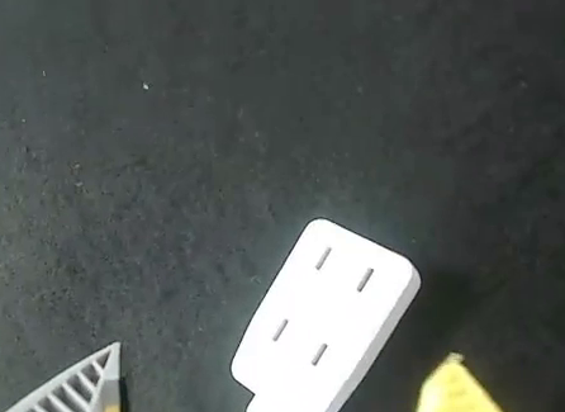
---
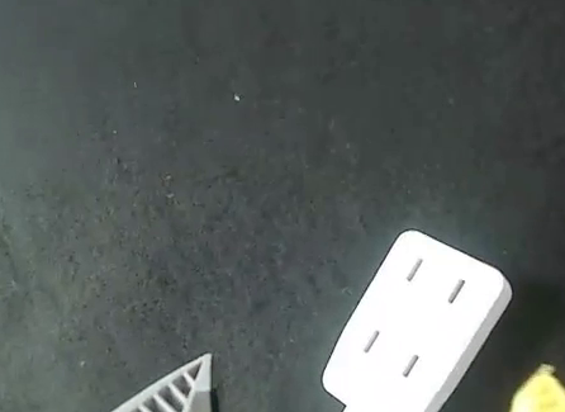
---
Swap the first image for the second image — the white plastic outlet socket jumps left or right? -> right
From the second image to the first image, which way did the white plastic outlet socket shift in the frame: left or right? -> left
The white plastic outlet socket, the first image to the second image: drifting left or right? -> right
